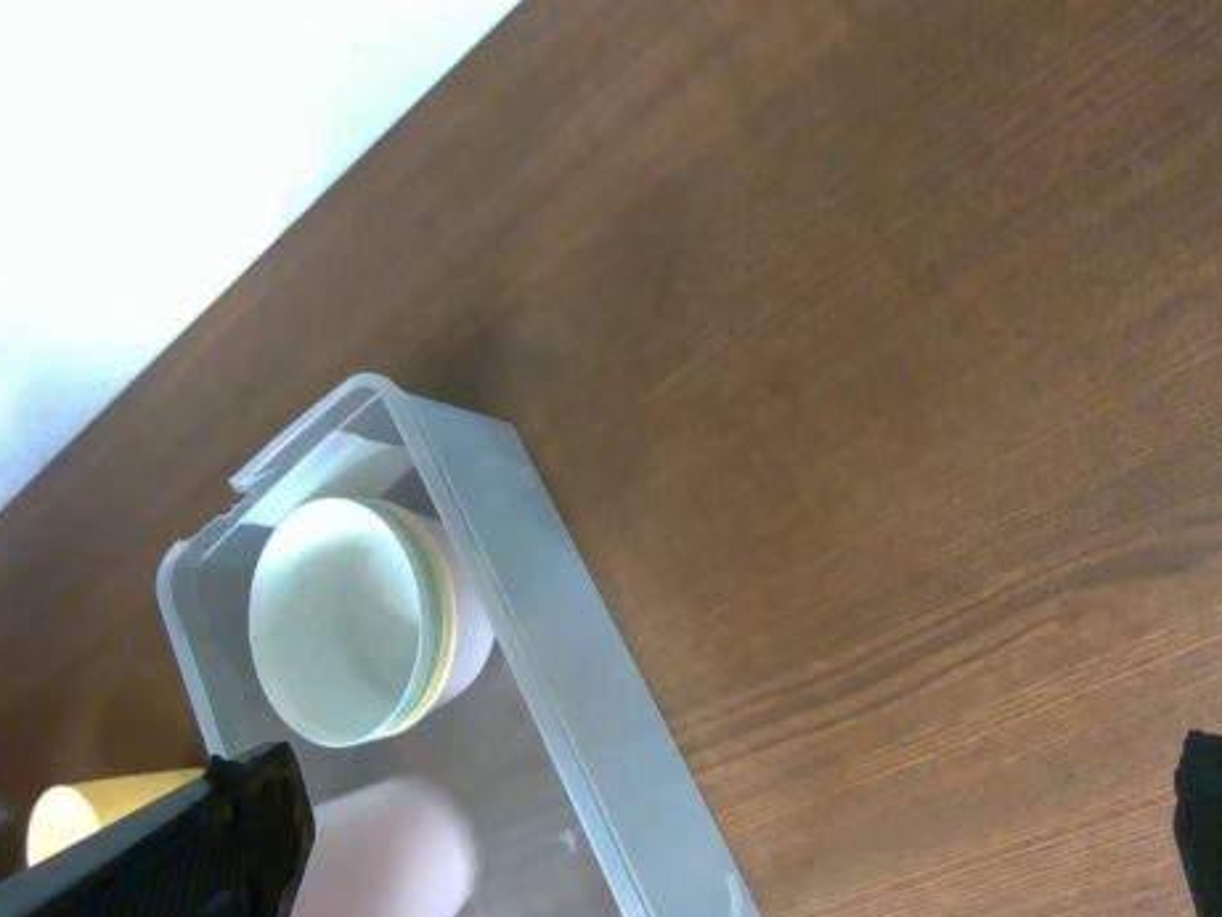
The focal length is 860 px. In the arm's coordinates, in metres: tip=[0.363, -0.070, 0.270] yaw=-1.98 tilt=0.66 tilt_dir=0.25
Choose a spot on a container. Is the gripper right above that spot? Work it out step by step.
Container: pixel (531, 796)
Spot straight below the gripper: (1020, 612)
Gap right in the picture: about -0.244 m
Gap up in the picture: about -0.106 m
Picture right, in the arm's axes = (cos(yaw), sin(yaw)) = (cos(-1.98), sin(-1.98)) = (-0.398, -0.917)
Picture up, in the arm's axes = (-sin(yaw), cos(yaw)) = (0.917, -0.398)
Move = gap right * picture right + gap up * picture up = -0.244 * (-0.398, -0.917) + (-0.106) * (0.917, -0.398) = (0.000, 0.266) m
Target = tip + move = (0.363, -0.070) + (0.000, 0.266) = (0.363, 0.196) m
Distance to move = sqrt(0.000^2 + 0.266^2) = 0.266 m
Lined up (within 0.02 m)? 0.266 >= 0.02, so no
